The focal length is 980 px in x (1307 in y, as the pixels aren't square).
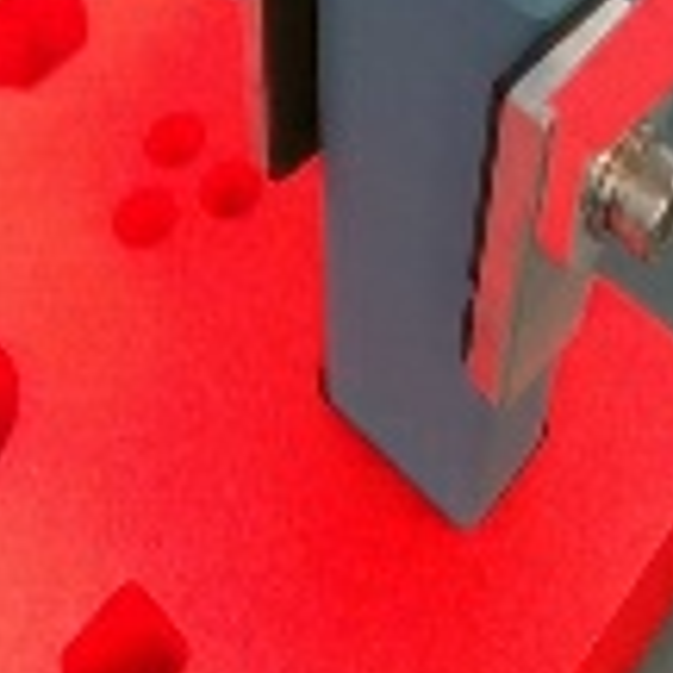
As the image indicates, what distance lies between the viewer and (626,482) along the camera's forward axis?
18.2 centimetres

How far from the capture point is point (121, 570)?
0.181m

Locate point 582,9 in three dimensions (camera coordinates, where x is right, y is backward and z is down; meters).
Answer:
(0.028, -0.114, -0.028)

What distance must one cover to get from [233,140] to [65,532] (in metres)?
0.086

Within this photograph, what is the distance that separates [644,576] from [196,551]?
8.3 cm

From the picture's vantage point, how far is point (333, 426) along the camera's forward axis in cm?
19.3

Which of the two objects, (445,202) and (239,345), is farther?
(239,345)

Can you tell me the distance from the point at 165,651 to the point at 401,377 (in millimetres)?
64

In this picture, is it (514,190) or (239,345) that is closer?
(514,190)

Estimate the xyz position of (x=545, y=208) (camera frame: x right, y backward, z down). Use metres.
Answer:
(0.026, -0.122, -0.012)

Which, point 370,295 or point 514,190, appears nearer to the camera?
point 514,190

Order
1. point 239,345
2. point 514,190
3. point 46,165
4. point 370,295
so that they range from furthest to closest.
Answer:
point 46,165 > point 239,345 > point 370,295 > point 514,190

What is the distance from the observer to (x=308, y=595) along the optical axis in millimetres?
175

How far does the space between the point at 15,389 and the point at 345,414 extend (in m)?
0.079

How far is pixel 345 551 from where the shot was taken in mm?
179

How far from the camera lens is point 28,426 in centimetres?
19.9

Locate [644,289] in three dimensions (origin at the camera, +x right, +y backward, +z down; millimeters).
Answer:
(85, -270, -9)

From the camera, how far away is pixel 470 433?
6.21 inches

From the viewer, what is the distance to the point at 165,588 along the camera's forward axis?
0.583ft

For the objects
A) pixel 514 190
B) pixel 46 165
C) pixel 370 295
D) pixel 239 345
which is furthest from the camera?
pixel 46 165

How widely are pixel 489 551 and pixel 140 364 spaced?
3.09 inches

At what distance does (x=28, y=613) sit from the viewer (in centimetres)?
17.7

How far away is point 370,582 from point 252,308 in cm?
5.7
